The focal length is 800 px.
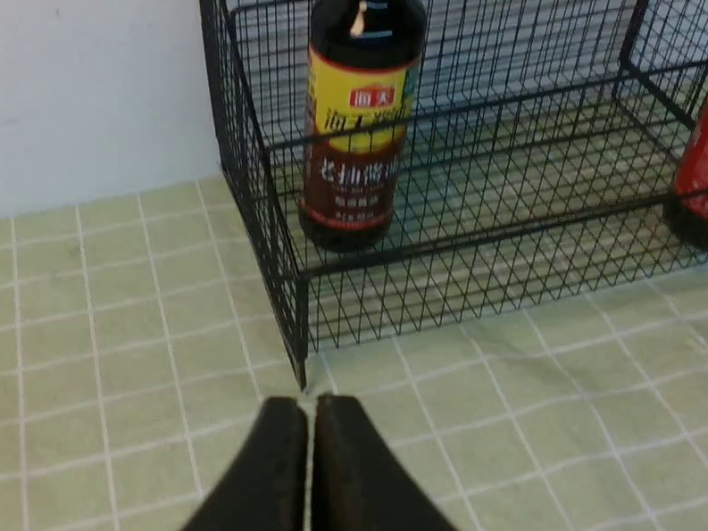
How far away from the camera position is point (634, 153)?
0.686m

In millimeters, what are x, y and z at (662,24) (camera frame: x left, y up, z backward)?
(-250, 197, -680)

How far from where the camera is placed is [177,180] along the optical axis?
25.27 inches

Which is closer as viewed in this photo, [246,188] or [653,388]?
[653,388]

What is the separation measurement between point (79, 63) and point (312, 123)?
0.623 ft

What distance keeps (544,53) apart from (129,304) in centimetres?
38.5

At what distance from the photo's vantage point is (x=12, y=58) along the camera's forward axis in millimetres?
516

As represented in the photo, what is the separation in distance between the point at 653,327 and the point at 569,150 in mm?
185

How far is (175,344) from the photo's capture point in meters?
0.535

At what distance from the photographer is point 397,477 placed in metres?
0.091

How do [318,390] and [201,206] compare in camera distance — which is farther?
[201,206]

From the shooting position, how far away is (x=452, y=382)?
52.3cm

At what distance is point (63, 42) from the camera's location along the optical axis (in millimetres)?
520

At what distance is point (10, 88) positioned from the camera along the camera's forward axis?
0.532m

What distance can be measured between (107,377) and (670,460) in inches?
13.68

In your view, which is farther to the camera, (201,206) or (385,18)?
(201,206)

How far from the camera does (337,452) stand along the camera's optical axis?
9.7 centimetres

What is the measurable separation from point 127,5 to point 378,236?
0.731 ft

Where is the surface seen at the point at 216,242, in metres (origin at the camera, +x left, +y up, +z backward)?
(0.103, 0.017, -0.599)

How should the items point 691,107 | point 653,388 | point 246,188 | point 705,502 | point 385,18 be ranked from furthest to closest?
point 691,107 > point 246,188 > point 653,388 > point 705,502 > point 385,18

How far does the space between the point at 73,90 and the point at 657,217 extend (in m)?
0.442

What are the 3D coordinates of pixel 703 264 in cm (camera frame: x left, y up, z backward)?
(-24.9, 0.1, -60.2)

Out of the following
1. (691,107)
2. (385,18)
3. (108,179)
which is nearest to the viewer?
(385,18)
